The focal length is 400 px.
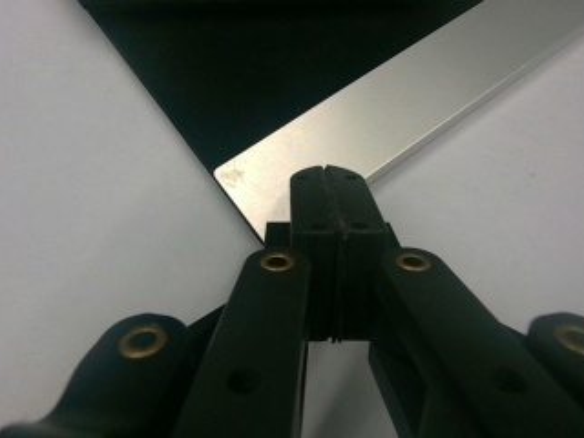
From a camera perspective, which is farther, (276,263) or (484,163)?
(484,163)

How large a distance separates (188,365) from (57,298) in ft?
0.213

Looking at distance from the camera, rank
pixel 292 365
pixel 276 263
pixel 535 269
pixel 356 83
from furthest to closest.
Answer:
1. pixel 356 83
2. pixel 535 269
3. pixel 276 263
4. pixel 292 365

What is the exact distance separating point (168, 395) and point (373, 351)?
4.5 cm

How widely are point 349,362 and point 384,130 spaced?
0.070m

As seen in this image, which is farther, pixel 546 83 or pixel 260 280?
pixel 546 83

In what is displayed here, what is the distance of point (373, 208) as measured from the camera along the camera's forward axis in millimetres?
85

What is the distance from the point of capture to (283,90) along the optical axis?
0.125m

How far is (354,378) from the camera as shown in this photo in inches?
3.62

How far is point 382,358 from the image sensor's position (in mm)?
77

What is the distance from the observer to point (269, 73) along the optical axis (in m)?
0.128

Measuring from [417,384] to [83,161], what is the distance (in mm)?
114

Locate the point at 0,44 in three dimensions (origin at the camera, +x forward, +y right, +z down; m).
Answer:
(0.149, -0.110, -0.066)

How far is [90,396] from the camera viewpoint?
0.051 metres

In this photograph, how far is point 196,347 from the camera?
0.210 feet

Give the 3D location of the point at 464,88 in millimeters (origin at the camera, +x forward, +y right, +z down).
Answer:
(129, 57, -43)

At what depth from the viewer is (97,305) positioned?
0.342 feet
